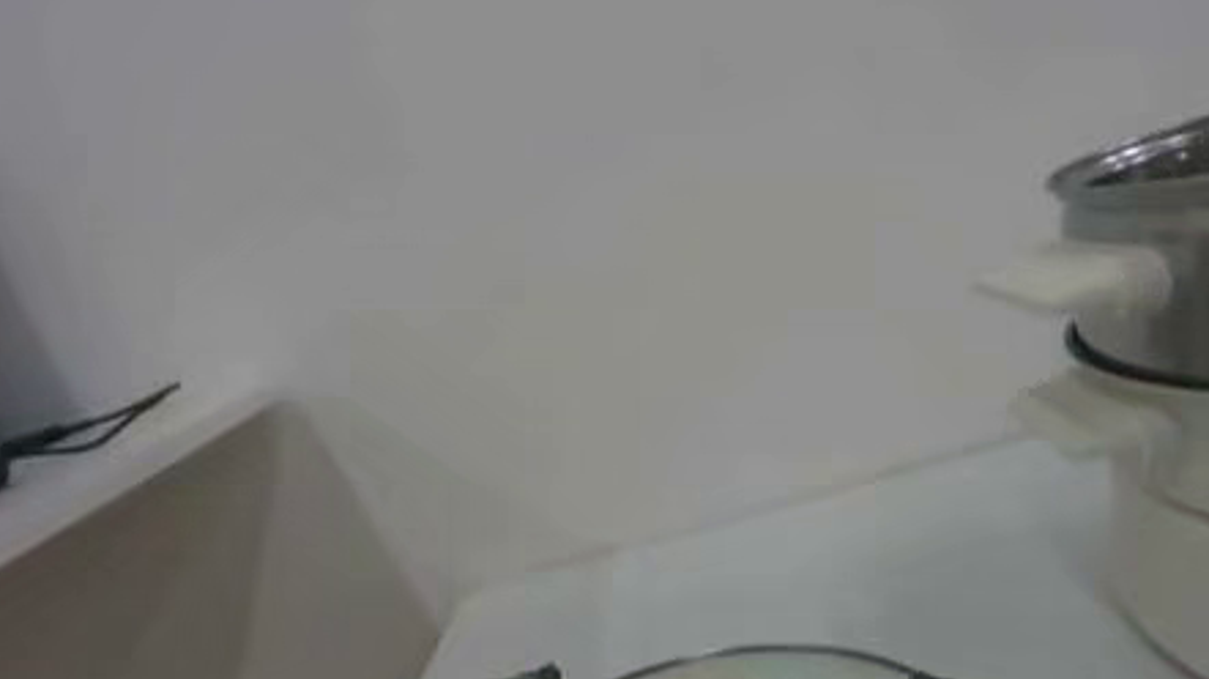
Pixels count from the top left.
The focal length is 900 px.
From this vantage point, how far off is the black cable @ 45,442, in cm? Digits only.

64.6

